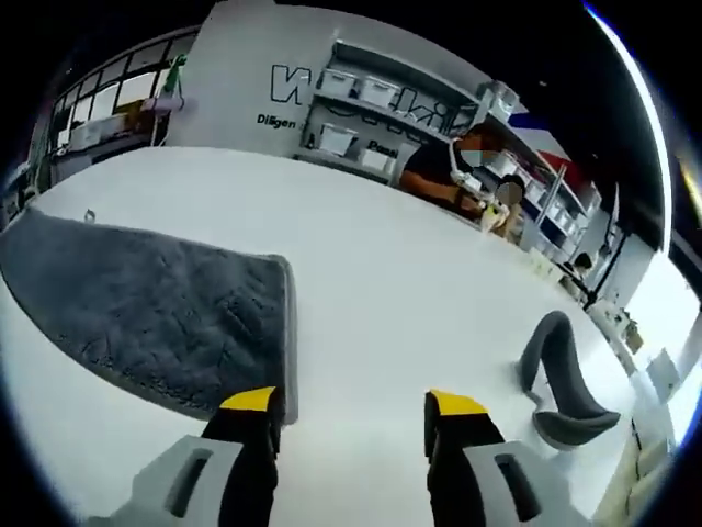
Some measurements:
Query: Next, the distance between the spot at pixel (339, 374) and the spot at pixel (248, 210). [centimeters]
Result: 29.4
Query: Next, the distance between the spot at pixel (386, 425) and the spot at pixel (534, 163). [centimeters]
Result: 367.9
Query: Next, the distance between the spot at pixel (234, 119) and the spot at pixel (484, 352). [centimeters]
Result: 287.6
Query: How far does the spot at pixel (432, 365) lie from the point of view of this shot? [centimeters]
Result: 20.0
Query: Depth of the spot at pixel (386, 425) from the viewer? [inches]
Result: 5.5
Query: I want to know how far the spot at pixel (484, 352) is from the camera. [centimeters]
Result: 23.6
